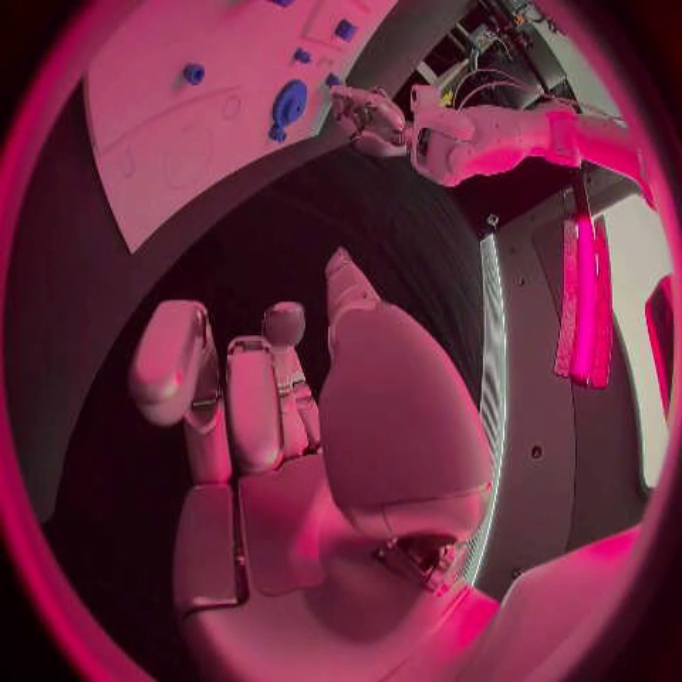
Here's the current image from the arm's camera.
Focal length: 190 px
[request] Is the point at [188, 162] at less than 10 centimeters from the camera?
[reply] No
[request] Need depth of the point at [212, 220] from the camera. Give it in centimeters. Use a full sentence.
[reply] The point at [212, 220] lies at roughly 27 centimeters from the camera.
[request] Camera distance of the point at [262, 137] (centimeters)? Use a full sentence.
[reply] The range from the camera to the point at [262, 137] is 21 centimeters.
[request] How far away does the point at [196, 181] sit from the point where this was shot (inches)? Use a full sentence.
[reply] The depth of the point at [196, 181] is 7 inches.
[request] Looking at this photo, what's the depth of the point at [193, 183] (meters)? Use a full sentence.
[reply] The camera is separated from the point at [193, 183] by 0.17 meters.
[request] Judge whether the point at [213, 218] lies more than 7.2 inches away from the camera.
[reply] Yes
